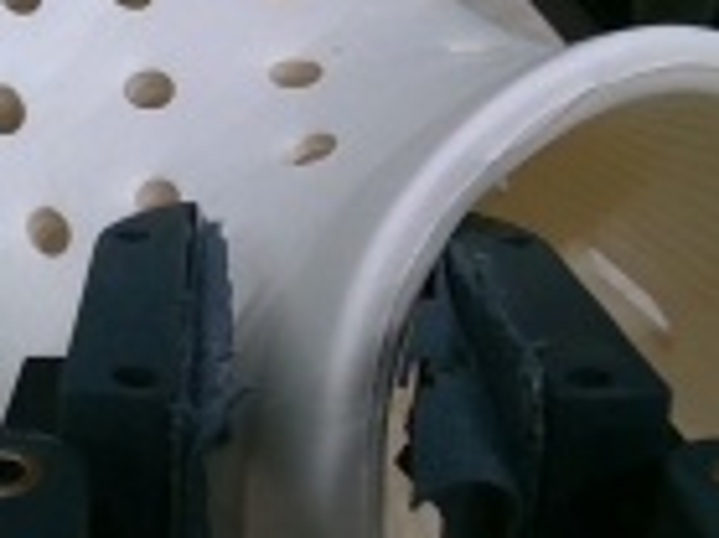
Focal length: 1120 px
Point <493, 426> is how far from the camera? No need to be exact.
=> Roughly 86 millimeters
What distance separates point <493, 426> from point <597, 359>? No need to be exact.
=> Roughly 10 millimeters
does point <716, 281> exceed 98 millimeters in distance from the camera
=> Yep
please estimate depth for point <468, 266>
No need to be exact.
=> Roughly 96 millimeters
